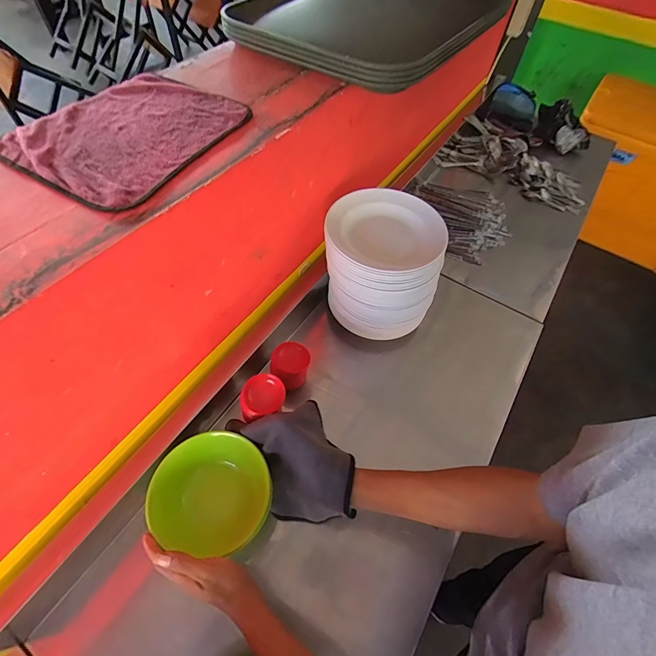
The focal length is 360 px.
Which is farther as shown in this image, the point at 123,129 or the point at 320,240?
the point at 320,240

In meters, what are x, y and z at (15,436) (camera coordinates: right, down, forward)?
(-0.338, 0.117, 0.386)

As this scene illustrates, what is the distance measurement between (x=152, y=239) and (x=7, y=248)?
0.136m

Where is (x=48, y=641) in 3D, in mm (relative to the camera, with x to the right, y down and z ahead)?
(-402, 451, 515)

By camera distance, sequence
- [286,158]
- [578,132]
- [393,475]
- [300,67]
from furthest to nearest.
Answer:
[578,132] → [300,67] → [286,158] → [393,475]

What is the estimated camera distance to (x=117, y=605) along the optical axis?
543 mm

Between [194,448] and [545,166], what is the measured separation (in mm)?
1370

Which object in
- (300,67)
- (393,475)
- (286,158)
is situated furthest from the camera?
(300,67)

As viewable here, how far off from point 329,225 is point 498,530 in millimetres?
520

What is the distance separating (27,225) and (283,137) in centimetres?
33.5

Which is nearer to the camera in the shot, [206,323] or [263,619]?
[263,619]

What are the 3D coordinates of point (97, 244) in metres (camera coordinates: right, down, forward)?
(-0.240, -0.086, 0.371)

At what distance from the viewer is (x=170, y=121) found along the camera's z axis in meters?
0.511

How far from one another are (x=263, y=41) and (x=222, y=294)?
44.8cm

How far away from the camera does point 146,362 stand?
1.661ft

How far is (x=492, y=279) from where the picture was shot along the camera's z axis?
0.997 metres

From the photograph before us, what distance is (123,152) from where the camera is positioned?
46.5cm

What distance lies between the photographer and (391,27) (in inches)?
29.30

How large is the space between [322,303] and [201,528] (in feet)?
1.795

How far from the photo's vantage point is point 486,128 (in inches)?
51.49

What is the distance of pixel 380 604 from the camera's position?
64.0 cm

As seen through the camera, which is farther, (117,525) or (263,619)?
(117,525)

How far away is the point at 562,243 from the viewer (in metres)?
1.228
